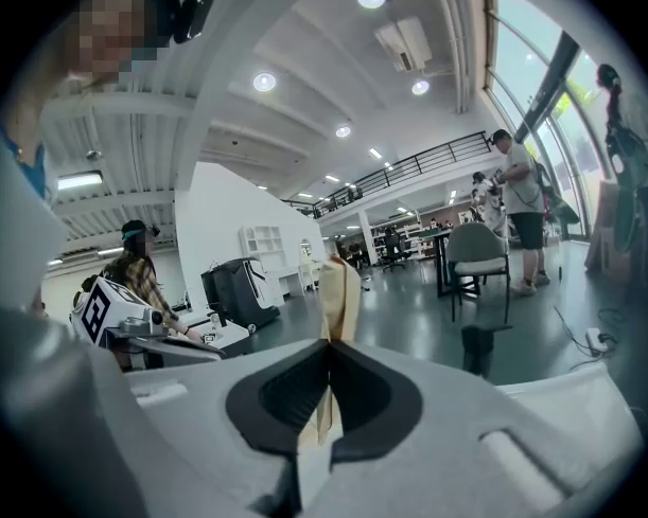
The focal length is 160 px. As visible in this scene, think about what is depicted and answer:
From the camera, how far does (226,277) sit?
79.46 inches

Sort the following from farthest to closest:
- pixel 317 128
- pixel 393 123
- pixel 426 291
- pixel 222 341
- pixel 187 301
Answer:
pixel 317 128, pixel 393 123, pixel 187 301, pixel 426 291, pixel 222 341

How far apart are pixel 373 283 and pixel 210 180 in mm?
4258

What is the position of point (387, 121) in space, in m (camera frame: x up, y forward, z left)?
(5.390, 4.793, -2.406)

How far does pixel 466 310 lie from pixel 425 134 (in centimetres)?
627.6

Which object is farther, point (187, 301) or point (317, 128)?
point (317, 128)

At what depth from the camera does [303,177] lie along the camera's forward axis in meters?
7.719

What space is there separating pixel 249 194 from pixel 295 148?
4189mm

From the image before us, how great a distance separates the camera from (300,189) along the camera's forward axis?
804.5 cm

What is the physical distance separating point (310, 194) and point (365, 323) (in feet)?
29.863

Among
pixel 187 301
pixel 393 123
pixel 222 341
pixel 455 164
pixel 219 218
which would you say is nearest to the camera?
pixel 222 341

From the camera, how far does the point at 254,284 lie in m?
2.232

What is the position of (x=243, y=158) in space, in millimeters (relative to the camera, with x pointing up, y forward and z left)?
(4320, 5852, 3503)

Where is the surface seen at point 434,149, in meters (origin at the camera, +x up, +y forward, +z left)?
(3.801, 4.163, -3.755)

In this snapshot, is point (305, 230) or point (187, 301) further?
point (305, 230)

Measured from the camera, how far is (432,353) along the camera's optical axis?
2.772 feet

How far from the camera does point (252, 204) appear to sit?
3.740 m

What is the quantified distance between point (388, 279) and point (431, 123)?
581.4 cm

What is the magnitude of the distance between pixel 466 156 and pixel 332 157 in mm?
5387

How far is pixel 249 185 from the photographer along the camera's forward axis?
375.6cm

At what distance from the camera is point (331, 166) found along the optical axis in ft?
22.406

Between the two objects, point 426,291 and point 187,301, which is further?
point 187,301

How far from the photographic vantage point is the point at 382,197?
5646 millimetres
